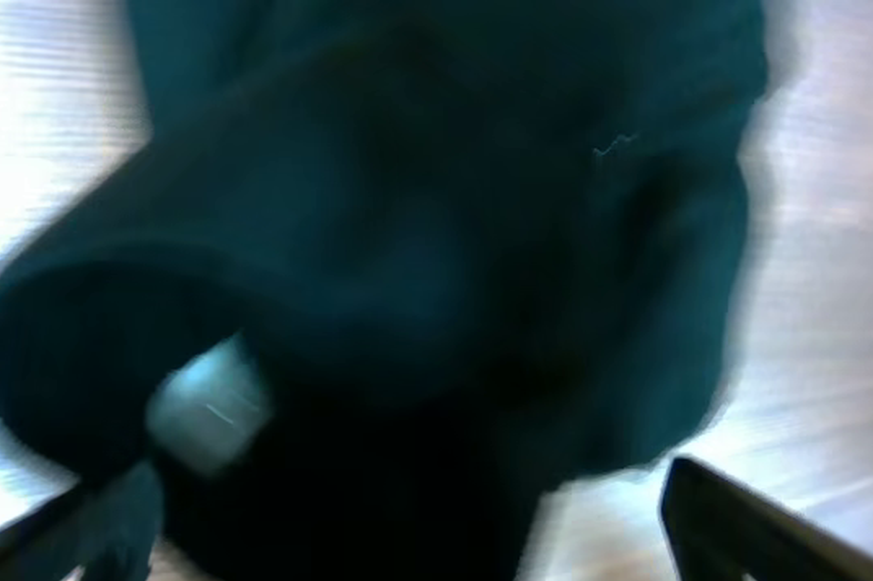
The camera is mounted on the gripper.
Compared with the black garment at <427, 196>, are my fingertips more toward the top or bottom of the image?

bottom

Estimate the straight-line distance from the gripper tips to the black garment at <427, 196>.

11.7 centimetres

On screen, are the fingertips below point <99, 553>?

no

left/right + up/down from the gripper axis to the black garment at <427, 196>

0.5 centimetres right; 2.1 centimetres up

